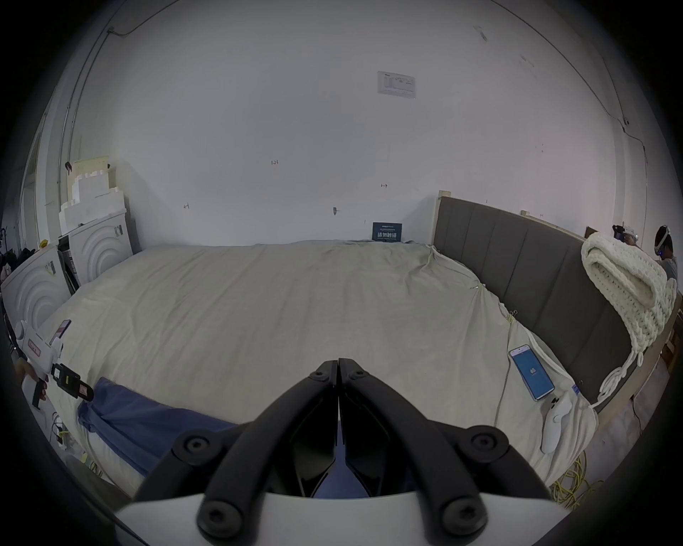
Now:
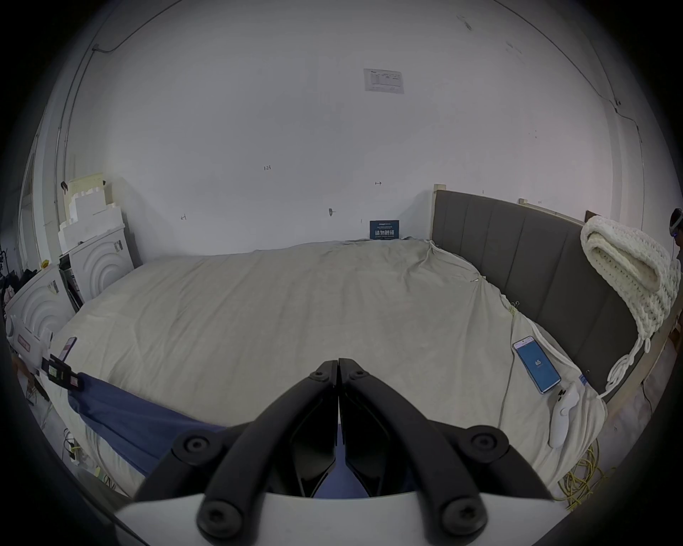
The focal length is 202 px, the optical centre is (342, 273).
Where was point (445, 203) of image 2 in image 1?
[449, 210]
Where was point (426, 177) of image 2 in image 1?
[432, 183]
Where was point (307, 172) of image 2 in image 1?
[314, 170]
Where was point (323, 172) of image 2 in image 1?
[330, 171]
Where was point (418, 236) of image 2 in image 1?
[420, 241]
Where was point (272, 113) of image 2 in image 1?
[283, 108]
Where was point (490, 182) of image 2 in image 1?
[494, 192]
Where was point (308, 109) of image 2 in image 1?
[319, 107]
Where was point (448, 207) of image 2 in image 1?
[452, 213]
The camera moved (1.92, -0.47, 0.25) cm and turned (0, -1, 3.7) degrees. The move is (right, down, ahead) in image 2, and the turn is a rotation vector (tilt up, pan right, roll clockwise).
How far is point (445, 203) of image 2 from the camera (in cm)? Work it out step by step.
Match in image 1: (449, 210)
Lens distortion: too large to triangulate
Estimated depth ≈ 88.9 cm
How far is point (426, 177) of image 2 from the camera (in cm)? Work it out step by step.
Match in image 1: (432, 183)
Lens distortion: too large to triangulate
Estimated depth ≈ 103.2 cm
